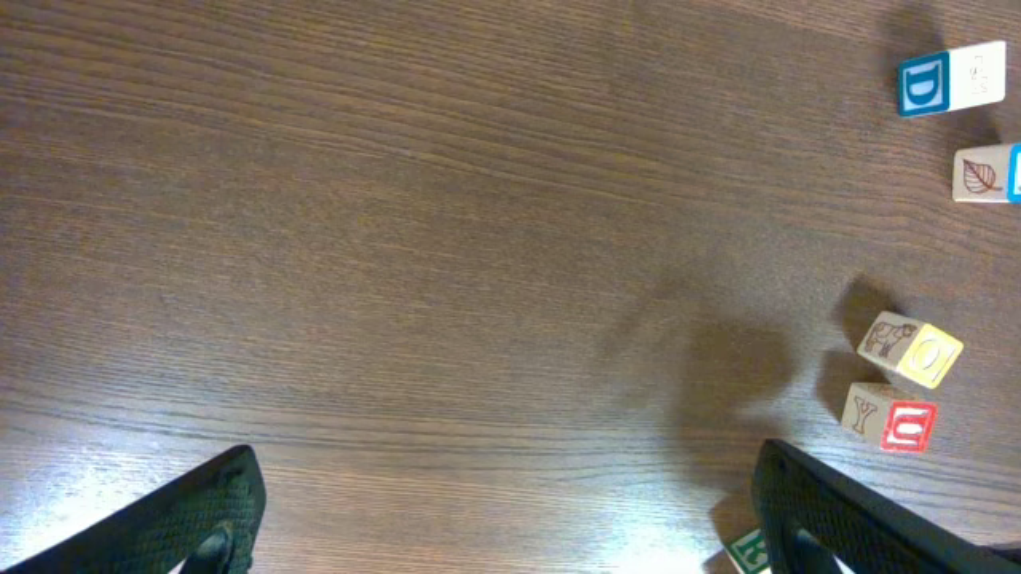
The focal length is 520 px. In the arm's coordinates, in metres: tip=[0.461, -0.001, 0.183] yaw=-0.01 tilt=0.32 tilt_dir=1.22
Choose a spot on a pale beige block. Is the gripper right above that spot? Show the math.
Pale beige block: at (980, 161)
Where the gripper would land: (471, 294)
Offset right in the image: about 0.282 m
Offset up in the image: about 0.077 m
Image right, in the arm's axes = (cos(yaw), sin(yaw)) = (cos(-0.01), sin(-0.01)) = (1.000, -0.010)
Image up, in the arm's axes = (-sin(yaw), cos(yaw)) = (0.010, 1.000)
Move = offset right * image right + offset up * image up = 0.282 * (1.000, -0.010) + 0.077 * (0.010, 1.000) = (0.283, 0.074) m
Goal = tip + move = (0.461, -0.001) + (0.283, 0.074) = (0.744, 0.073) m
Length of the move = sqrt(0.283^2 + 0.074^2) = 0.293 m
Lined up (within 0.02 m)? 0.293 >= 0.02, so no
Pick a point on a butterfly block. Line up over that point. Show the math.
Butterfly block: at (905, 345)
Where the gripper would land: (471, 294)
Offset right in the image: about 0.243 m
Offset up in the image: about -0.025 m
Image right, in the arm's axes = (cos(yaw), sin(yaw)) = (cos(-0.01), sin(-0.01)) = (1.000, -0.010)
Image up, in the arm's axes = (-sin(yaw), cos(yaw)) = (0.010, 1.000)
Move = offset right * image right + offset up * image up = 0.243 * (1.000, -0.010) + (-0.025) * (0.010, 1.000) = (0.243, -0.027) m
Goal = tip + move = (0.461, -0.001) + (0.243, -0.027) = (0.704, -0.028) m
Length of the move = sqrt(0.243^2 + (-0.027)^2) = 0.244 m
Lined up before the move (within 0.02 m)? 0.244 >= 0.02, so no
